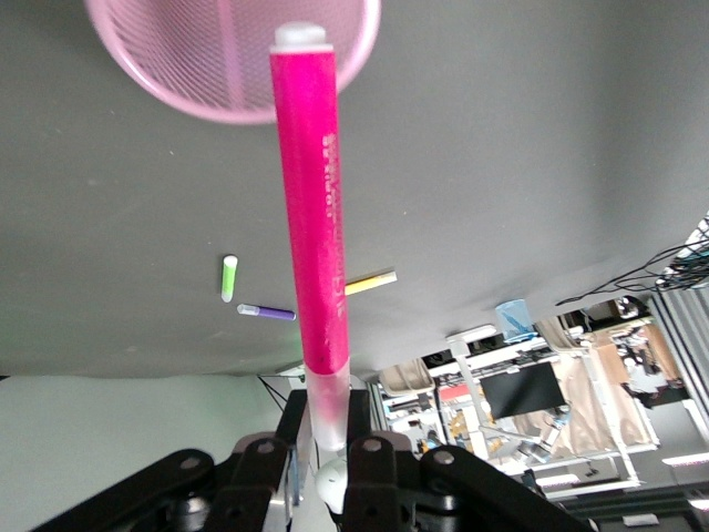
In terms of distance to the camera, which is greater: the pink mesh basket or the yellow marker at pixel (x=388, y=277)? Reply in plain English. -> Of the pink mesh basket and the yellow marker at pixel (x=388, y=277), the one sitting further away is the yellow marker.
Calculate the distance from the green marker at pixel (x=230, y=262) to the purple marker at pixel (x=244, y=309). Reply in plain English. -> In the real scene, the green marker at pixel (x=230, y=262) and the purple marker at pixel (x=244, y=309) are separated by 7.5 inches, point to point.
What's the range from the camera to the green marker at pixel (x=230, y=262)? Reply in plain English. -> Relative to the camera, the green marker at pixel (x=230, y=262) sits at a depth of 19.8 inches.
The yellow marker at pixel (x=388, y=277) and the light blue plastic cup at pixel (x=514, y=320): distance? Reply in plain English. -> Straight-line distance, the yellow marker at pixel (x=388, y=277) to the light blue plastic cup at pixel (x=514, y=320): 24.4 inches.
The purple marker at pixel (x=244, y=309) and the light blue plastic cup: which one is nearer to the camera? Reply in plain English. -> Out of the purple marker at pixel (x=244, y=309) and the light blue plastic cup, closest to the camera is the purple marker.
